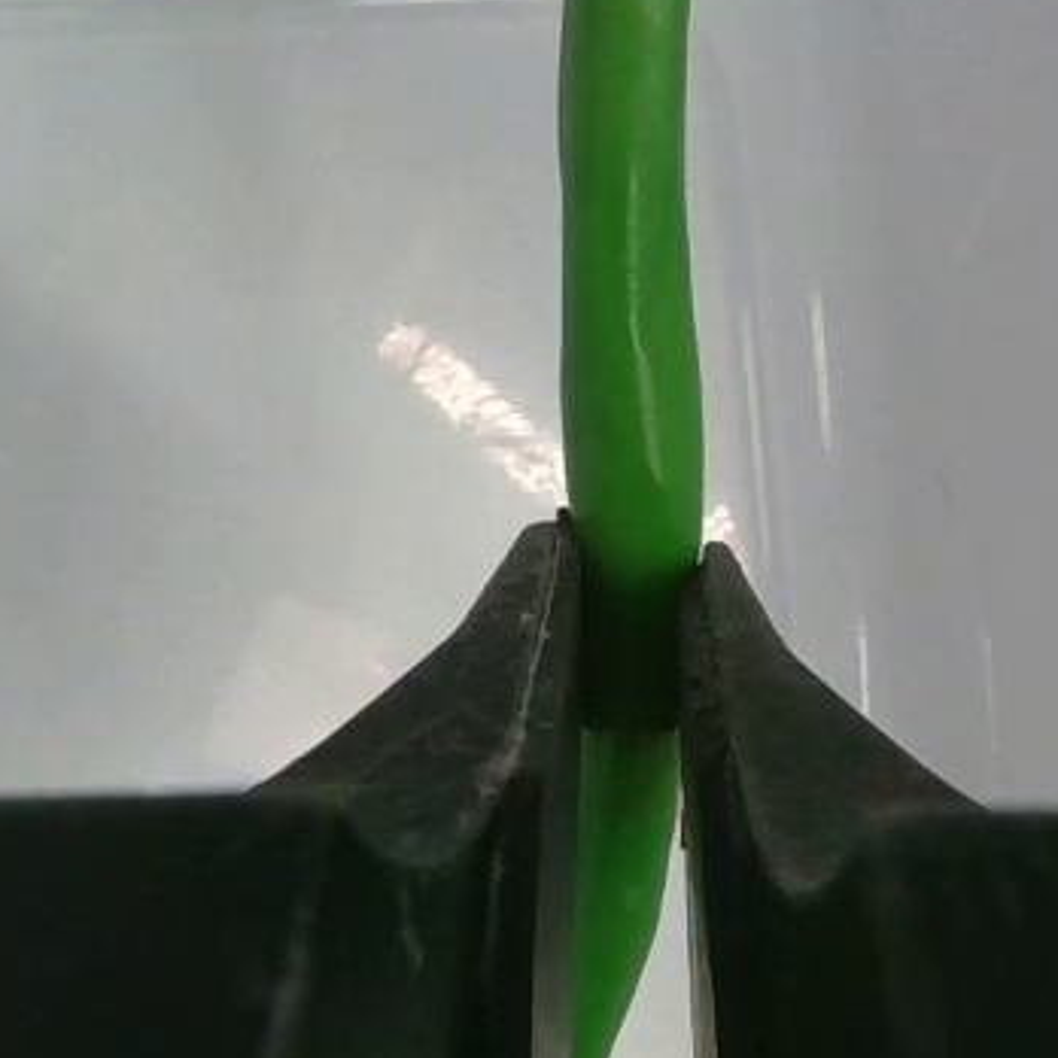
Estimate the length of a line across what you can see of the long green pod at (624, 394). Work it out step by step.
Real size ≈ 1.3 cm
Edges: (565, 394), (702, 396)
Size in the image = √((702 - 565)² + (396 - 394)²) = 137 px
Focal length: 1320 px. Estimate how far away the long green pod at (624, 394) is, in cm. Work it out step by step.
Depth = focal length × real size / size in the image = 1320 × 1.3 / 137 = 12.5 cm
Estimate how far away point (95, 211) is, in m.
0.283
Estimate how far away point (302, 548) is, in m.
0.298
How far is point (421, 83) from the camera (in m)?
0.302
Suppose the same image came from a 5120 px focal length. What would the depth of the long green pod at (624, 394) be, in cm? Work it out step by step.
Depth = focal length × real size / size in the image = 5120 × 1.3 / 137 = 48.6 cm
